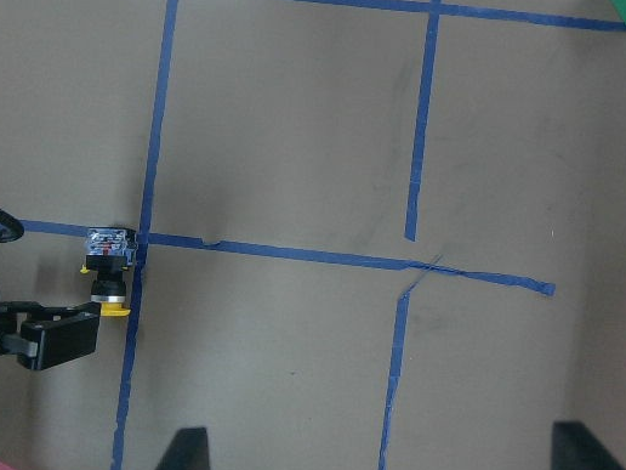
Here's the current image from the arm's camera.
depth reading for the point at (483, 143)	20.0 in
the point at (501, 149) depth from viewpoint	20.0 in
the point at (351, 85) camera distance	20.3 in
